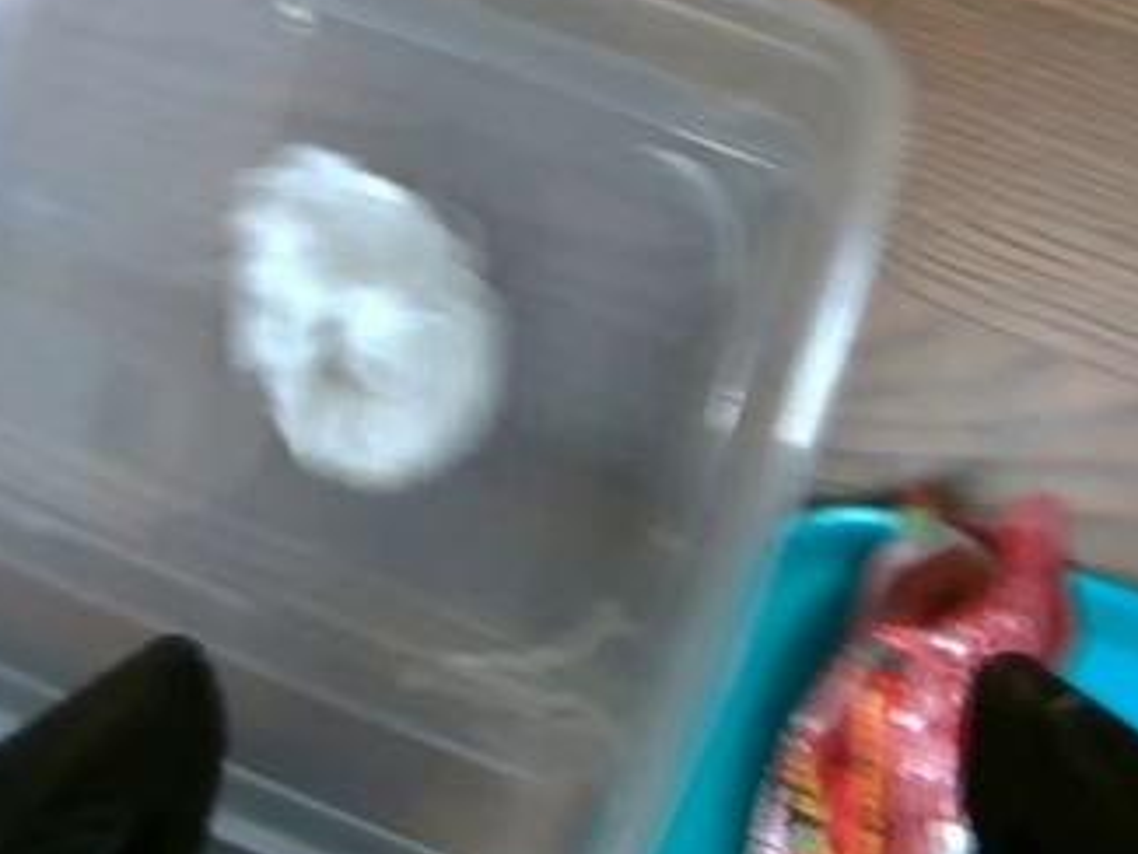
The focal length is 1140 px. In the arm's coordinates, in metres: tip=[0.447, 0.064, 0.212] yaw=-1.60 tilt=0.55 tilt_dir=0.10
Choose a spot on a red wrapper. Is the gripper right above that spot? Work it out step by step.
Red wrapper: at (859, 838)
Spot straight below the gripper: (652, 492)
Error right in the picture ≈ 0.051 m
Error up in the picture ≈ -0.080 m
Picture right, in the arm's axes = (cos(yaw), sin(yaw)) = (cos(-1.60), sin(-1.60)) = (-0.029, -1.000)
Picture up, in the arm's axes = (-sin(yaw), cos(yaw)) = (1.000, -0.029)
Move = error right * picture right + error up * picture up = 0.051 * (-0.029, -1.000) + (-0.080) * (1.000, -0.029) = (-0.081, -0.049) m
New position = tip + move = (0.447, 0.064) + (-0.081, -0.049) = (0.366, 0.015) m
Distance to move = sqrt((-0.081)^2 + (-0.049)^2) = 0.095 m
Lined up (within 0.02 m)? 0.095 >= 0.02, so no
